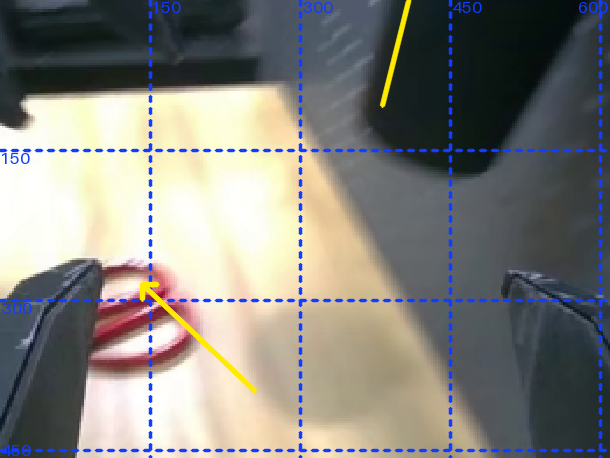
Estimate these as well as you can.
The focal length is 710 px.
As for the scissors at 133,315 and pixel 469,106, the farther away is the scissors at 133,315.
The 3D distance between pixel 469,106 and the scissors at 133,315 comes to 27.4 cm.
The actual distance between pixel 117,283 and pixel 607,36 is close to 32.9 cm.
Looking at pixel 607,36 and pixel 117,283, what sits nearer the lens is pixel 607,36.
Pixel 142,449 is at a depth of 38.3 cm.
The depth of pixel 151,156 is 60.3 cm.
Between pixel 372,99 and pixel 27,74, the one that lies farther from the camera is pixel 27,74.
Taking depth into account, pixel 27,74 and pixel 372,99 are 72.7 cm apart.
